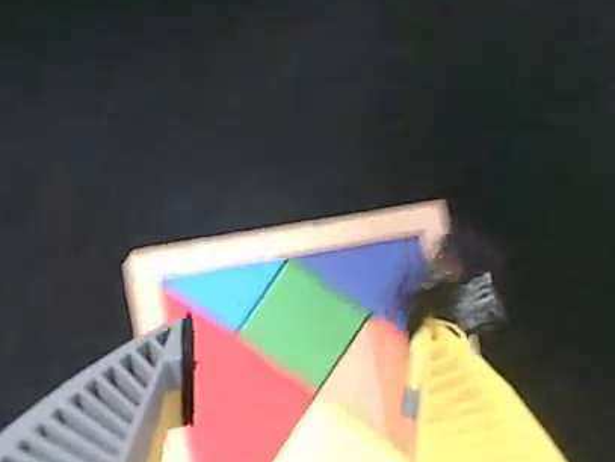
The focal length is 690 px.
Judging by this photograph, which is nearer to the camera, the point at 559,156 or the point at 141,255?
the point at 141,255

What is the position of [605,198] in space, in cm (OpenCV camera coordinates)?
(11.2, -1.2, 27.7)

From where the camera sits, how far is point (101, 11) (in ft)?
0.837

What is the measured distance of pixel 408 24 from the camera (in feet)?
0.894

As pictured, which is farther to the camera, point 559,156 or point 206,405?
point 559,156

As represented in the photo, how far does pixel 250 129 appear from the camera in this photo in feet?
0.848

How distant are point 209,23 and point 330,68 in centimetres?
5.0

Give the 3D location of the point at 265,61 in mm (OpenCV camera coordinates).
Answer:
(-16, -65, 262)

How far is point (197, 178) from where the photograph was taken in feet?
0.831

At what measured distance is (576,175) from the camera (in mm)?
276

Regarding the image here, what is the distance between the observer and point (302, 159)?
260 mm

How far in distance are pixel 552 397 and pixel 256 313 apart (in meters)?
0.113

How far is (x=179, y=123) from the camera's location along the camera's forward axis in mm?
255

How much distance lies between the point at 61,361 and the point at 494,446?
182 mm

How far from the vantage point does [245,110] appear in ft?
0.850

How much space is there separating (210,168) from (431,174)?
0.273ft

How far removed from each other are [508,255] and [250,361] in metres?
0.105

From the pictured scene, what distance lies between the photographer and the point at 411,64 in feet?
0.889

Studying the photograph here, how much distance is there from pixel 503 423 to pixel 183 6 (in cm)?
20.9

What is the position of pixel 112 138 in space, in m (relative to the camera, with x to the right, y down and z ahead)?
(-0.073, -0.035, 0.250)
